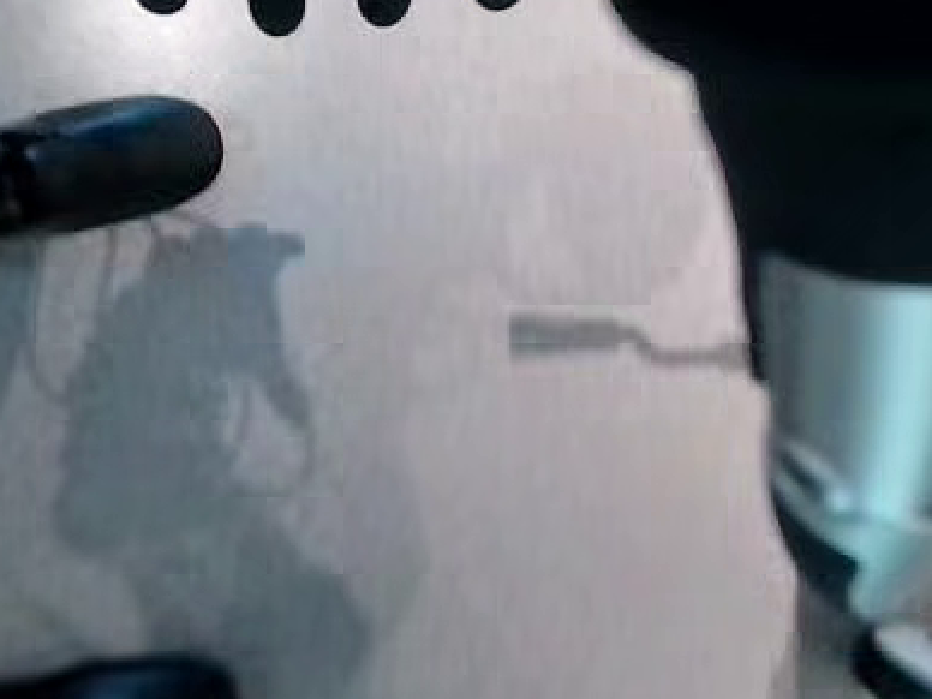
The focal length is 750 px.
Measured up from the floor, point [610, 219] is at 0.000 m.
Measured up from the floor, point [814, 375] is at 0.350 m.
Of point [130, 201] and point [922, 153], point [130, 201] is lower.
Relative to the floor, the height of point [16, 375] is 0.000 m.
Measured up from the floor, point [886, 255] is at 0.373 m.
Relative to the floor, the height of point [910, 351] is 0.365 m.
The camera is 0.471 m above the floor.
